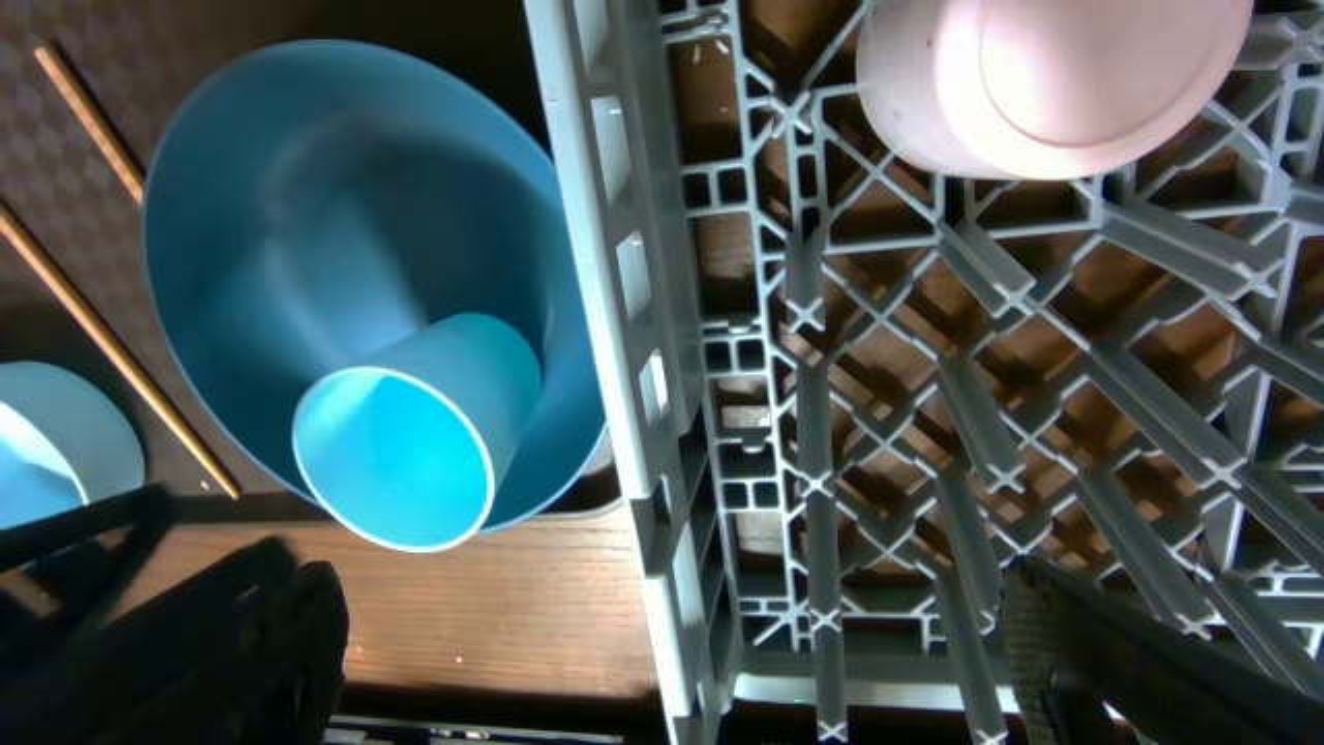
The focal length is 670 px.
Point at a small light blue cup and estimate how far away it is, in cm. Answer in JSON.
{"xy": [410, 423], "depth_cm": 27.8}
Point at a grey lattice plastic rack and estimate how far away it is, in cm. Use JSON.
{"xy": [770, 632], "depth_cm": 32.1}
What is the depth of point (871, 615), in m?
0.309
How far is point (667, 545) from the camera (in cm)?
22.7
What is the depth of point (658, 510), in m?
0.231
